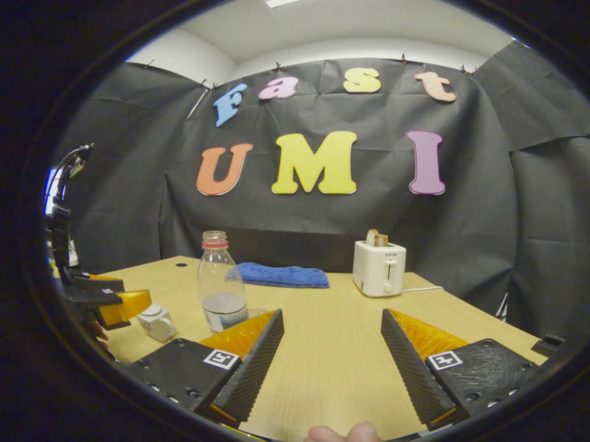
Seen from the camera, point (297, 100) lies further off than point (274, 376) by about 26 inches.
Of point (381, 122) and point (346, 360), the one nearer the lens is point (346, 360).
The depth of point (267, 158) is 35 inches.
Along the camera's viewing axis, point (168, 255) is 37 inches out.
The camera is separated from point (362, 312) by 16 inches.
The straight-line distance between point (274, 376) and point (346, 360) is 5 inches.
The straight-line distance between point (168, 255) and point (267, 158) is 30 inches.
